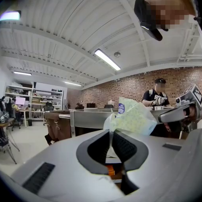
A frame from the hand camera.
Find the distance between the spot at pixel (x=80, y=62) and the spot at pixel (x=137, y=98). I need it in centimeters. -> Roughly 280cm.
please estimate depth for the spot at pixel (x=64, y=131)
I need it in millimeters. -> Roughly 317mm.
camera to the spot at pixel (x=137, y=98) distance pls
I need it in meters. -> Roughly 2.11m.
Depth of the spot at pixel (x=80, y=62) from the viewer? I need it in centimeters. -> Roughly 220cm.
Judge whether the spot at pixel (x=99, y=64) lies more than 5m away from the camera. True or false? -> False.
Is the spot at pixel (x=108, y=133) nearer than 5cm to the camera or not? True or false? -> False.
